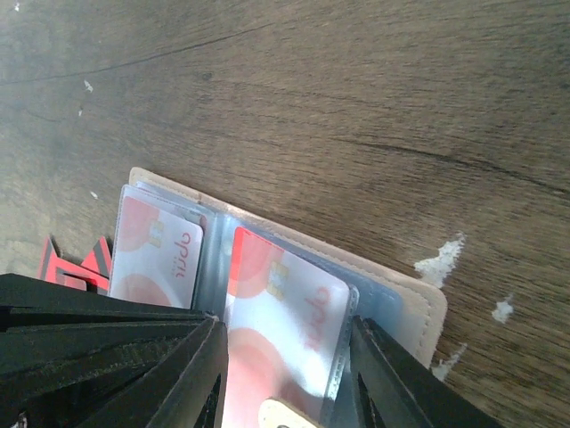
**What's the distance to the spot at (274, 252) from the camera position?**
4.4 inches.

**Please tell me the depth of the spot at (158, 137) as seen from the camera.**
6.8 inches.

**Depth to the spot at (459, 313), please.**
3.4 inches.

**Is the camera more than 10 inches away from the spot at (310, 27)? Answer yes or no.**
No.

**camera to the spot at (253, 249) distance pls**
4.7 inches.

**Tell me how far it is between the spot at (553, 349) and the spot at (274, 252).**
2.9 inches.

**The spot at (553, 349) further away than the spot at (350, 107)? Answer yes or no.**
No.

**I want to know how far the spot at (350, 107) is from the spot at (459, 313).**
2.5 inches.

